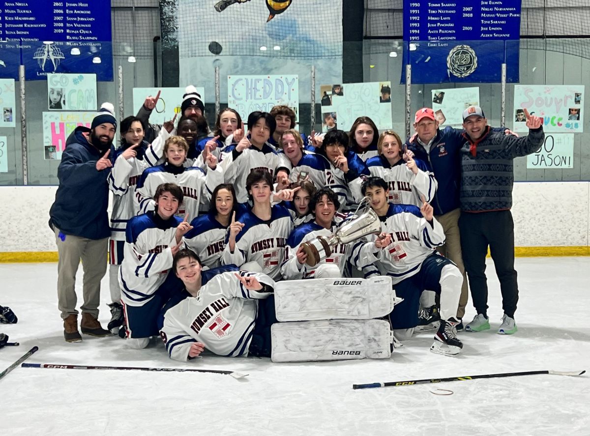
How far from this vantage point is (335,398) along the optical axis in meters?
2.88

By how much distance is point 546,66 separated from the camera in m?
7.42

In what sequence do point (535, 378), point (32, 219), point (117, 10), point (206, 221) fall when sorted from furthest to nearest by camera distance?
point (117, 10)
point (32, 219)
point (206, 221)
point (535, 378)

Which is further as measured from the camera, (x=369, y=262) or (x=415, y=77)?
(x=415, y=77)

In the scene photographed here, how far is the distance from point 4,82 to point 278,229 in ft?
15.3

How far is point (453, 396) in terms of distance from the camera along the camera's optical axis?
9.48 ft

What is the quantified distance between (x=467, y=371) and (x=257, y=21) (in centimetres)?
615

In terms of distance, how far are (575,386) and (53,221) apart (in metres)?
3.03

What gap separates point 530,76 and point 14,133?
552 centimetres

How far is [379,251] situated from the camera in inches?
153

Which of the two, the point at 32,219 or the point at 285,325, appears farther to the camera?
the point at 32,219

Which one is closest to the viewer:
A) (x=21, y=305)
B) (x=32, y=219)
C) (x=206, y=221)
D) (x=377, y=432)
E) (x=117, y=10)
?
(x=377, y=432)

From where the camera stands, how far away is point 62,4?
27.6 ft

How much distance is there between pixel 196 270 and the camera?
354 centimetres

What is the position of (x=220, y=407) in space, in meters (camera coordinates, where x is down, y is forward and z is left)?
(0.77, 2.78, 0.30)

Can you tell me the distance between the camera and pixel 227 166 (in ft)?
13.3

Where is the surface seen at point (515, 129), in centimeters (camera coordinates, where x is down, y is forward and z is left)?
(-95, 737, -236)

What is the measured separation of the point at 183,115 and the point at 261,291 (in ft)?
5.02

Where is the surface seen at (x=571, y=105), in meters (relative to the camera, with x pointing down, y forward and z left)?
(-1.22, 7.45, -2.99)

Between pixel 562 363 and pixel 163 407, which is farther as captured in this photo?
pixel 562 363

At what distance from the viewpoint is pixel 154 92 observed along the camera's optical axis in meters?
7.21

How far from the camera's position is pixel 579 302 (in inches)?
197

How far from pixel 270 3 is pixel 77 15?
7.78 ft
